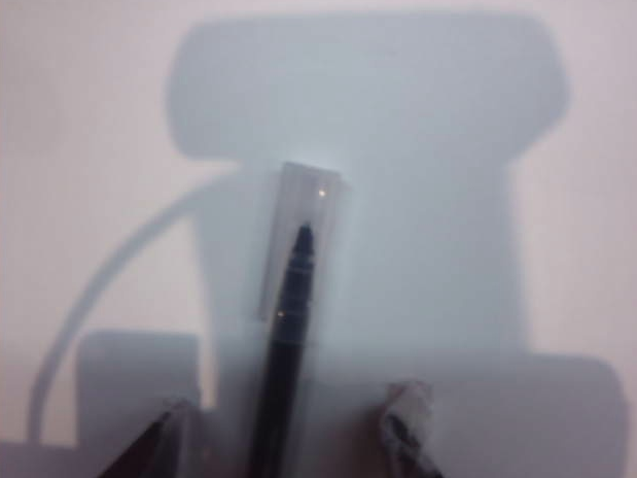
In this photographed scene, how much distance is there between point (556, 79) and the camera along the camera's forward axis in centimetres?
9.4

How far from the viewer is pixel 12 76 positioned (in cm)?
10.9

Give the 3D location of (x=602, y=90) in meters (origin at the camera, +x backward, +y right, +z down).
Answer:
(-0.093, 0.056, -0.030)

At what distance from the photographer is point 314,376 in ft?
0.350

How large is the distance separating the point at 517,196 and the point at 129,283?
3.49 inches

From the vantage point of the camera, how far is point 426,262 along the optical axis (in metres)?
0.101

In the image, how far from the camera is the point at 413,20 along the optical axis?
3.79 inches

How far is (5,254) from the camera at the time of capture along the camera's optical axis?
11.4cm

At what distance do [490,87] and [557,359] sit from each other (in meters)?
0.059

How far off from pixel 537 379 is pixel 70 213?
0.365ft

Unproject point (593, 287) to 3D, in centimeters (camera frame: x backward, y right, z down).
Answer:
(-9.7, 5.7, 1.0)

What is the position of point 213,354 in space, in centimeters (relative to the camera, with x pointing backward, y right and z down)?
(-10.9, -2.4, 2.7)

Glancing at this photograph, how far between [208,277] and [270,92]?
44 millimetres

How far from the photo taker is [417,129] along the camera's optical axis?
0.322 feet

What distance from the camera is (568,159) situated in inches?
3.73

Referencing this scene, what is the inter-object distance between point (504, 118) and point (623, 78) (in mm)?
23

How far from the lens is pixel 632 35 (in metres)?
0.091

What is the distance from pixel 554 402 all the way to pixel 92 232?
110 millimetres
